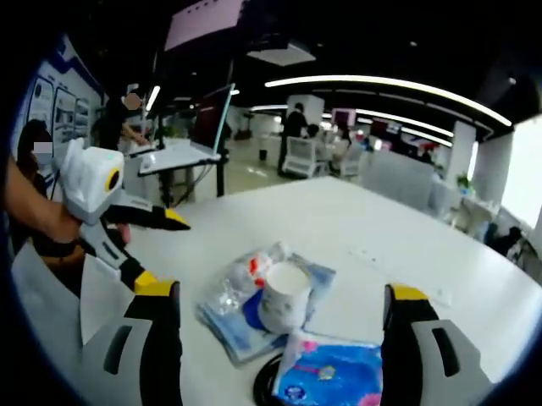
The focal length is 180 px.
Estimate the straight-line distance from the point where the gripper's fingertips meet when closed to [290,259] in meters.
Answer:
0.214

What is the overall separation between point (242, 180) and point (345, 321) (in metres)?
3.275

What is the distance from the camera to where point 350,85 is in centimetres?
406.1

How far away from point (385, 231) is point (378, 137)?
3027mm

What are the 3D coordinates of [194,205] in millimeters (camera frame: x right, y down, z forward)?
(-270, 1, 528)

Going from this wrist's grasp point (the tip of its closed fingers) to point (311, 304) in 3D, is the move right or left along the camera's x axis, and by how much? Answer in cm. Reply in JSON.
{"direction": "right", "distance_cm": 3.8}

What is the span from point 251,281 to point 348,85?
5.715 meters

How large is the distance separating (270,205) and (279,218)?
0.294ft

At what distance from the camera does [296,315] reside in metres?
0.186

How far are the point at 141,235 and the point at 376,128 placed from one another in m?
3.529

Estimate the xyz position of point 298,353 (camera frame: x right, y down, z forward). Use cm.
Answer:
(1.9, 14.3, 13.0)

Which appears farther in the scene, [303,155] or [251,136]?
[251,136]

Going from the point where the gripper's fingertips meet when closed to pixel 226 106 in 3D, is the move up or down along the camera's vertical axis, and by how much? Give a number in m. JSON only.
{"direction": "up", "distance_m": 0.361}

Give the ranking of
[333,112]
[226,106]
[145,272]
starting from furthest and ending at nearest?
1. [333,112]
2. [226,106]
3. [145,272]

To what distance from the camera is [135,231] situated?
1.168 feet

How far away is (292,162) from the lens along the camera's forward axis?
106.61 inches

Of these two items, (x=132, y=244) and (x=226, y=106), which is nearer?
(x=132, y=244)

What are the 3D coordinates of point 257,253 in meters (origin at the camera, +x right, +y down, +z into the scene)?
(-0.033, 0.073, 0.267)

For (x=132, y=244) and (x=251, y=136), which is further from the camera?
(x=251, y=136)

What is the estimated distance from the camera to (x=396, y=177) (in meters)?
0.966

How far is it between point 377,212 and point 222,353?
665mm

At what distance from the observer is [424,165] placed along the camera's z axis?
0.846m

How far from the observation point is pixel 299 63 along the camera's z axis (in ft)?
8.856

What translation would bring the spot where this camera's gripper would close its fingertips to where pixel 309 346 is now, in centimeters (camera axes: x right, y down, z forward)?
(2.1, 9.4, 1.8)

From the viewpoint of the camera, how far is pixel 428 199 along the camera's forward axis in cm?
82.9

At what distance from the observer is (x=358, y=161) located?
2.774 metres

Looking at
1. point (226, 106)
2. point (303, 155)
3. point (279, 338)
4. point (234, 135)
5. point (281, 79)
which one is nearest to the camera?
point (279, 338)
